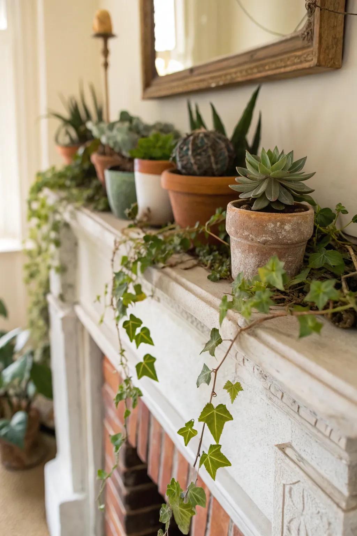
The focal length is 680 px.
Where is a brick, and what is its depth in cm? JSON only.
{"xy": [154, 449], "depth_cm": 150.8}
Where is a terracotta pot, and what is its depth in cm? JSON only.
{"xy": [266, 238], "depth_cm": 95.9}
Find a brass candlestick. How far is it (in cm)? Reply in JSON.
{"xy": [106, 67], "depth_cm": 192.0}
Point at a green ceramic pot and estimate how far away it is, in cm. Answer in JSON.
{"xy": [120, 190], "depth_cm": 140.4}
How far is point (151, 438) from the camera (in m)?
1.521
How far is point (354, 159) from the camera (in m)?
1.087
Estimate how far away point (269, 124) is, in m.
1.253
